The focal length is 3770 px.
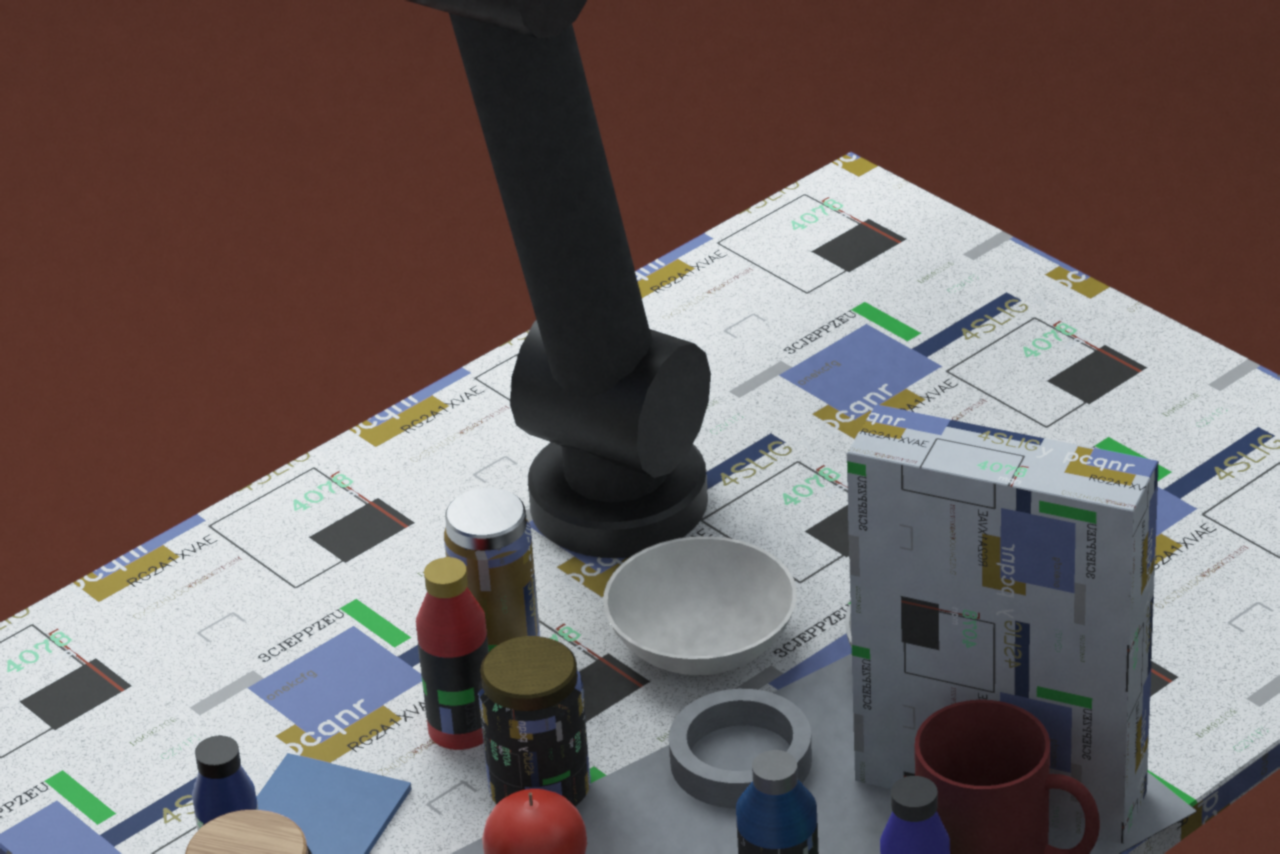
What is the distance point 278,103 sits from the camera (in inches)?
207.40

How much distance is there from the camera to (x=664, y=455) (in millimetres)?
2851

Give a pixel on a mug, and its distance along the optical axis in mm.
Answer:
[996, 779], 2593 mm

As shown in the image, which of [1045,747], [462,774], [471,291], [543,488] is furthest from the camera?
[471,291]

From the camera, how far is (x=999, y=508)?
2467 millimetres

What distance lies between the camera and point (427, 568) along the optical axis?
265.1 centimetres

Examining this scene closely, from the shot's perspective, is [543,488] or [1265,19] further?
[1265,19]

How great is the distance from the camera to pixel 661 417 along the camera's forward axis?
2.829 metres

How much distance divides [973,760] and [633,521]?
1.299 ft

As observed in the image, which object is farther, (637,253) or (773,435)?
(637,253)

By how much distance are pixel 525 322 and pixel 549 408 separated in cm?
196.9

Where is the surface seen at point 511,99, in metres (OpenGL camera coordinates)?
(-0.088, 0.225, -2.593)

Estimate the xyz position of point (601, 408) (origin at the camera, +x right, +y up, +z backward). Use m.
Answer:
(-0.029, 0.014, -2.814)

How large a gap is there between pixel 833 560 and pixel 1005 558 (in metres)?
0.389

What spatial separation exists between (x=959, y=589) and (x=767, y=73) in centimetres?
280.6

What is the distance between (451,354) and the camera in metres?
4.757

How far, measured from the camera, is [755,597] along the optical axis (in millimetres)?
2812

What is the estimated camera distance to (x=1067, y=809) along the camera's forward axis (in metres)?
2.599
